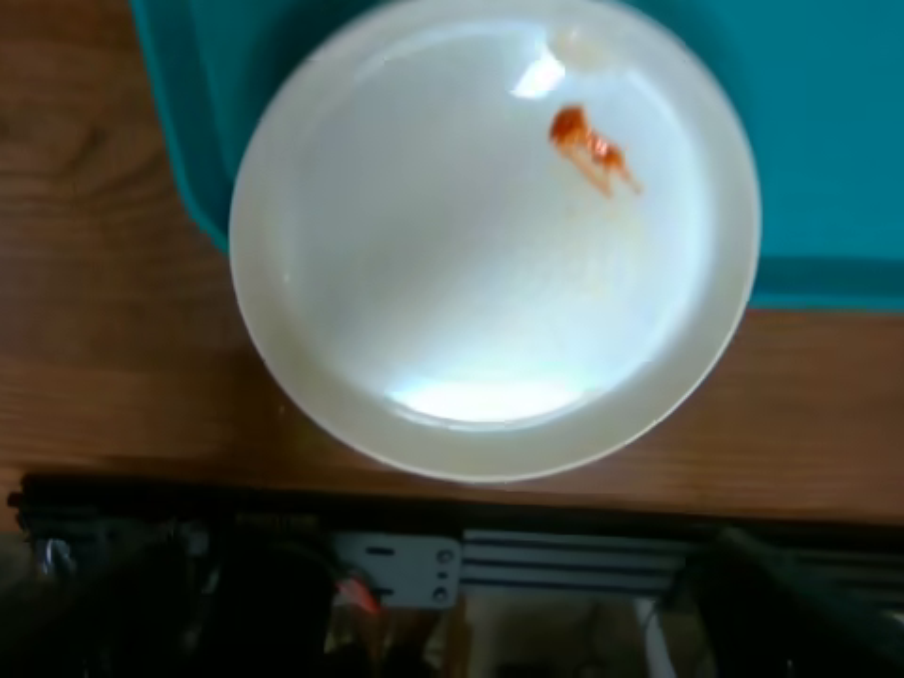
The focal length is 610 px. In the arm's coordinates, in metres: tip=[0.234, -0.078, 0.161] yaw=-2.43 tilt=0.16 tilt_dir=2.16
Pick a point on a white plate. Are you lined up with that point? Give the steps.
White plate: pixel (492, 309)
Going straight down, the gripper lands at: (456, 179)
Offset right in the picture ≈ 0.016 m
Offset up in the picture ≈ -0.056 m
Picture right, in the arm's axes = (cos(yaw), sin(yaw)) = (cos(-2.43), sin(-2.43)) = (-0.757, -0.653)
Picture up, in the arm's axes = (-sin(yaw), cos(yaw)) = (0.653, -0.757)
Move = offset right × picture right + offset up × picture up = 0.016 × (-0.757, -0.653) + (-0.056) × (0.653, -0.757) = (-0.049, 0.032) m
New position = tip + move = (0.234, -0.078) + (-0.049, 0.032) = (0.185, -0.046) m
Length of the move = √((-0.049)² + 0.032²) = 0.059 m
Lined up (within 0.02 m)? 0.059 ≥ 0.02, so no
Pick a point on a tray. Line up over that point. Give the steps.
Tray: pixel (886, 91)
Going straight down, the gripper lands at: (456, 179)
Offset right in the picture ≈ 0.150 m
Offset up in the picture ≈ 0.033 m
Picture right, in the arm's axes = (cos(yaw), sin(yaw)) = (cos(-2.43), sin(-2.43)) = (-0.757, -0.653)
Picture up, in the arm's axes = (-sin(yaw), cos(yaw)) = (0.653, -0.757)
Move = offset right × picture right + offset up × picture up = 0.150 × (-0.757, -0.653) + 0.033 × (0.653, -0.757) = (-0.092, -0.123) m
New position = tip + move = (0.234, -0.078) + (-0.092, -0.123) = (0.142, -0.201) m
Length of the move = √((-0.092)² + (-0.123)²) = 0.154 m
Lined up before the move (within 0.02 m)? 0.154 ≥ 0.02, so no
